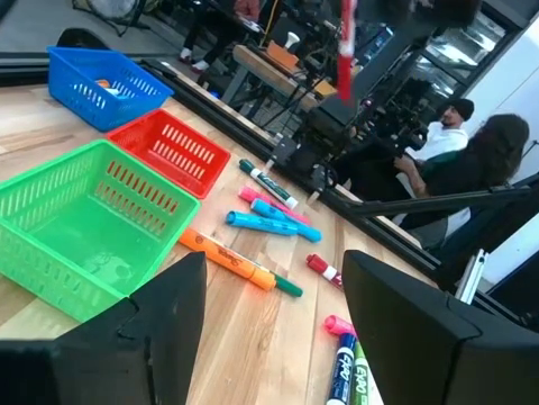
The sideways correction needed to align the end effector with the blue basket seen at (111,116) is 18 centimetres left.
The gap from the gripper tips to the blue marker seen at (240,219) is around 35 centimetres.
Projected onto the approach axis, the distance from the fingertips to the blue basket comes to 36 centimetres.
